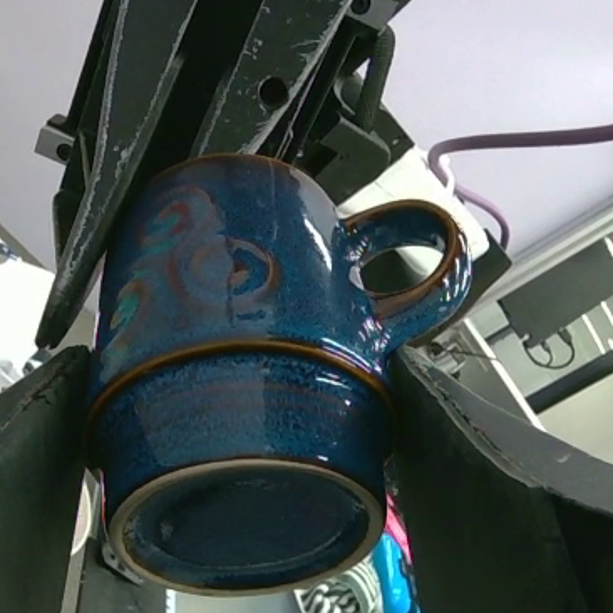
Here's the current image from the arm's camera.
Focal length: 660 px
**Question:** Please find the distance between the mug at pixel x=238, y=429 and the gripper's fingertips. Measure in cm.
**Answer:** 4.6 centimeters

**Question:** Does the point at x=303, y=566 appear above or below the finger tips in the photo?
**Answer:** below

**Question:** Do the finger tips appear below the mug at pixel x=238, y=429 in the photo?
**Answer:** no

